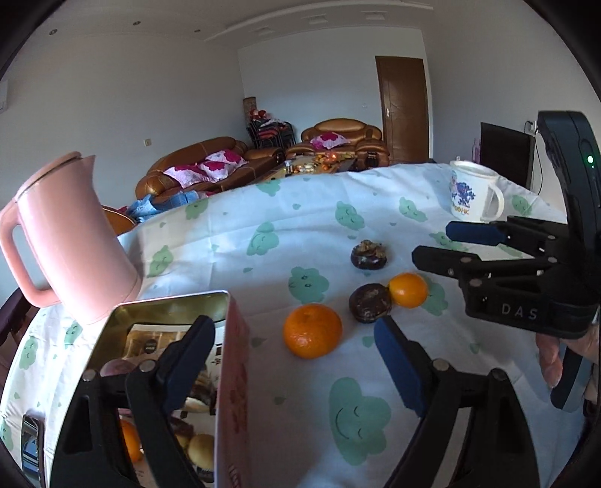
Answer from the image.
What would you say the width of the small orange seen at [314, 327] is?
4.8 cm
